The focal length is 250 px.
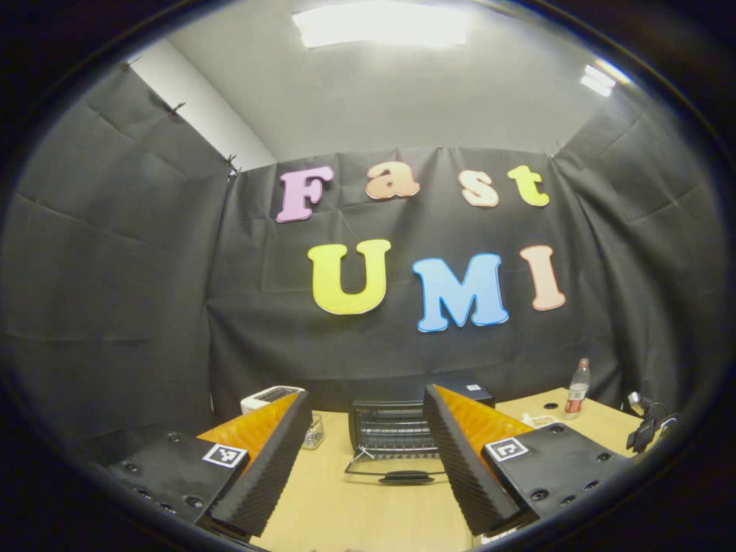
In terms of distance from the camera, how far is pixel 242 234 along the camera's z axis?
1118 millimetres

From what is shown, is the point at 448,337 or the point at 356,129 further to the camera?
the point at 356,129

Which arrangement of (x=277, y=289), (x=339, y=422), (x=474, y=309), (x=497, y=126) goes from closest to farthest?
1. (x=339, y=422)
2. (x=474, y=309)
3. (x=277, y=289)
4. (x=497, y=126)

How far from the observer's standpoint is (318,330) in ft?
3.10

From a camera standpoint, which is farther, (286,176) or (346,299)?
(286,176)

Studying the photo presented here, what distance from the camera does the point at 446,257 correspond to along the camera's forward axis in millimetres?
977

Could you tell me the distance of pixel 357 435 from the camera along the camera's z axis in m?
0.51

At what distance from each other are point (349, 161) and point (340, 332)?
1036mm

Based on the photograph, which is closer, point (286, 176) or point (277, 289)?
point (277, 289)

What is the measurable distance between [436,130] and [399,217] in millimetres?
1748

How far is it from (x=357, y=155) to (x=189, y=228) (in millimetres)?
1012

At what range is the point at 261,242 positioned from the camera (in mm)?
1111

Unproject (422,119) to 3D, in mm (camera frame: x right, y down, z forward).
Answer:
(547, -1740, 1908)

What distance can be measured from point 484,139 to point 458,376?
250.1 centimetres

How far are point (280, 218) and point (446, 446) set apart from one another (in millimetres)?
1248

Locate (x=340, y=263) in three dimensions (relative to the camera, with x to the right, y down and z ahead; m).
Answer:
(-0.115, -0.061, 1.027)

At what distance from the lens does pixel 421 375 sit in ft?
2.77

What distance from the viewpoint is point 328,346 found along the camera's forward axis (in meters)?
0.92

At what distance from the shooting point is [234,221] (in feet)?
3.74

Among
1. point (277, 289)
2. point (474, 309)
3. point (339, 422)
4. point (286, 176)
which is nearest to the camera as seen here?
point (339, 422)

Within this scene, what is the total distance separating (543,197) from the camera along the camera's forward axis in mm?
1007

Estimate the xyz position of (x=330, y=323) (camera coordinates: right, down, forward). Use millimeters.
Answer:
(-150, 213, 949)

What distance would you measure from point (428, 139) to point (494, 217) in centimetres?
172.4
